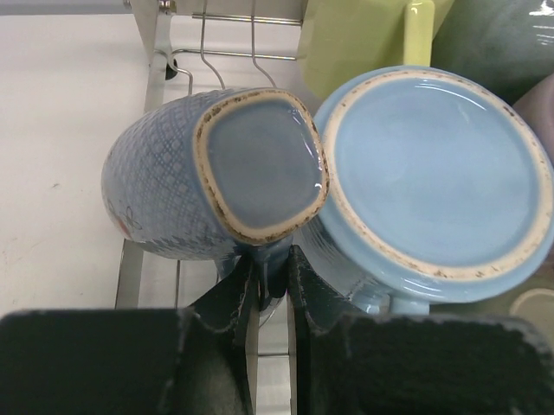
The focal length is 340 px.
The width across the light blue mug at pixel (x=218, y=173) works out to 0.079 m.
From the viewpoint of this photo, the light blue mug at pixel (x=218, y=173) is 0.105 m away.
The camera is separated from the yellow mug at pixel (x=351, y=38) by 0.181 m.
